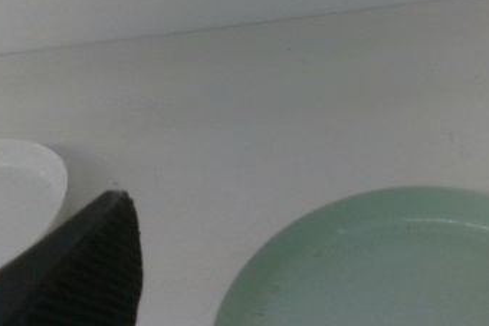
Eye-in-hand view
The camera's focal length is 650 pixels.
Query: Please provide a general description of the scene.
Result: The image shows a pale, mostly bare surface with a light backdrop behind it. A pale green round dish occupies the lower right, while a white rounded item is partly visible at the left edge. A dark, ridged finger, apparently belonging to the gripper, extends into the lower left corner.
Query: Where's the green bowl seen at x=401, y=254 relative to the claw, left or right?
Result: Right.
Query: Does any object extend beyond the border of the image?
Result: Yes, several objects are cut off by the border of the image.
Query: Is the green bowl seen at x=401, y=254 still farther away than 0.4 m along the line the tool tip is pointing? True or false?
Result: False.
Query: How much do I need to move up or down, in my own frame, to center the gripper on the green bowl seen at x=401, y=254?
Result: Down by 0.136 m.
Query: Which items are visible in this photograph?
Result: A pale green round dish, part of a white rounded item and a dark ridged gripper finger are visible on or above a pale surface.
